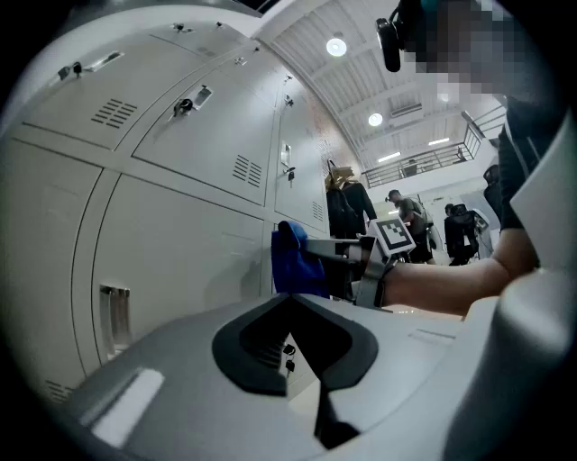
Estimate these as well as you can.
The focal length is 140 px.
pixel of the door	179,242
line length pixel 375,149 to pixel 220,132	5569mm
camera range to the cloth at 291,262	216mm
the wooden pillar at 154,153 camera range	not in frame
pixel 379,185 → pixel 334,181 length	4011mm
